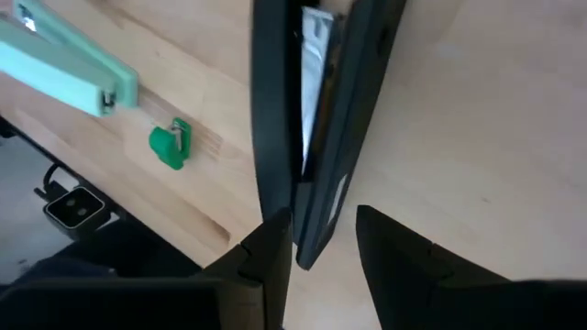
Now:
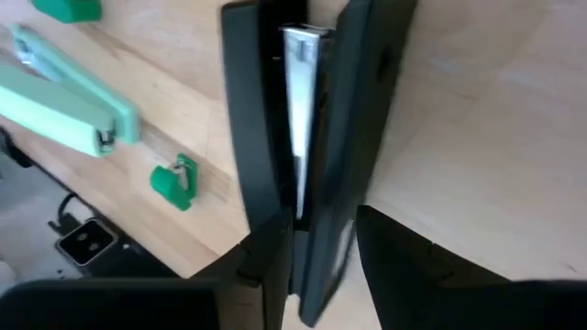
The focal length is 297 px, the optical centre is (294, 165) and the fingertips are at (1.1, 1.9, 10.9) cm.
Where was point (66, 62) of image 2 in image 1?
[68, 29]
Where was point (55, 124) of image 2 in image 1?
[61, 83]
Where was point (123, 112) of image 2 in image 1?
[123, 77]
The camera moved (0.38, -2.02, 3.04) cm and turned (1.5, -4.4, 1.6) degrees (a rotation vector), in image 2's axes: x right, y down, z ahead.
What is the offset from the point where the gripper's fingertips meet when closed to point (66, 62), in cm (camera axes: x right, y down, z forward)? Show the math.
Match in image 1: (68, 29)
Lens distortion: small
Corrected for the turn = (68, 29) rotated by (-1.5, 4.4, -1.6) degrees = (101, 51)
Disparity in x = 101 - 66 = 35 px
Pixels from centre = 101 - 294 = -193 px
Depth = (focal length * move right - pixels from centre * move ahead) / disparity = (297 * 0.38 - (-193) * 3.04) / 35 = (112.86 - (-586.72)) / 35 = 699.58 / 35 = 20.0 cm
Right of the camera: about -15.6 cm
Down from the camera: about -7.0 cm
From the fingertips = (right, down, depth) - fingertips = (-15.6, -7.0, 20.0) - (1.1, 1.9, 10.9) = (-16.7, -8.9, 9.1) cm
Between the fingers? no
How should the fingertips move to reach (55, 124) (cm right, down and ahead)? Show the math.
Match in image 1: (61, 83)
Lens distortion: small
Corrected for the turn = (61, 83) rotated by (-1.5, 4.4, -1.6) degrees = (95, 101)
Disparity in x = 95 - 55 = 40 px
Pixels from centre = 95 - 294 = -199 px
Depth = (focal length * move right - pixels from centre * move ahead) / disparity = (297 * 0.38 - (-199) * 3.04) / 40 = (112.86 - (-604.96)) / 40 = 717.82 / 40 = 17.9 cm
Right of the camera: about -14.7 cm
Down from the camera: about -2.5 cm
From the fingertips = (right, down, depth) - fingertips = (-14.7, -2.5, 17.9) - (1.1, 1.9, 10.9) = (-15.8, -4.4, 7.0) cm
Between the fingers? no
